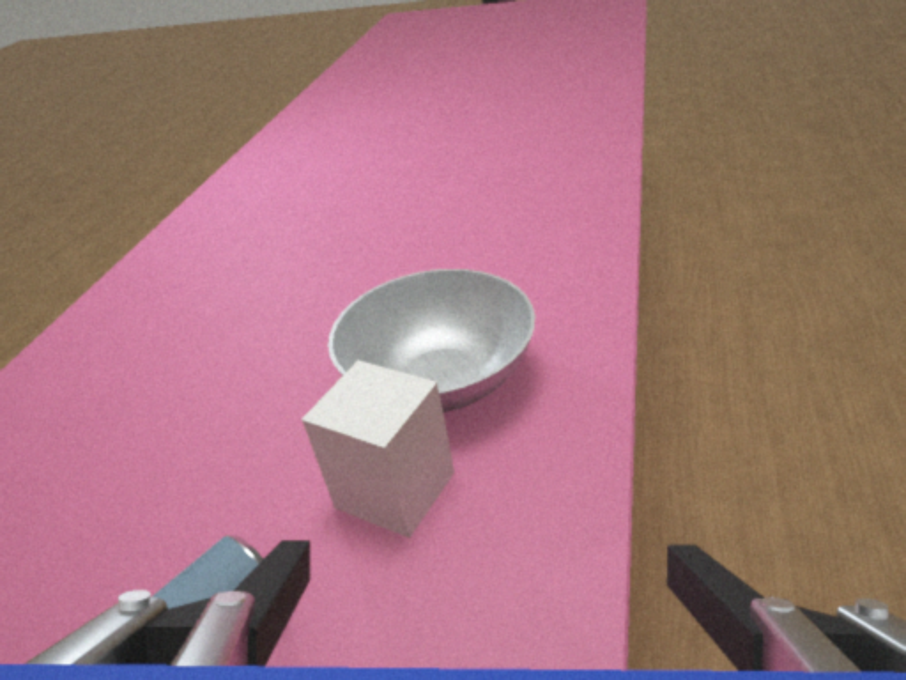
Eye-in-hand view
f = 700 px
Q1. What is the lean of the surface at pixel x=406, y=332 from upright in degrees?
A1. 47

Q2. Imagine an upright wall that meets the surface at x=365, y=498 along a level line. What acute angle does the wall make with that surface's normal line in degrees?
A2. 90

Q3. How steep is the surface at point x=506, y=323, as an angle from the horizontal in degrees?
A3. 55

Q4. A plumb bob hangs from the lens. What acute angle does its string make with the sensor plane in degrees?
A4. 37

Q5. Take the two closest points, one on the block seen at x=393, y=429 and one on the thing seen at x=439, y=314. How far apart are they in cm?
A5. 0.5

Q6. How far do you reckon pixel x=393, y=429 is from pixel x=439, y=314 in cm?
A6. 21.0

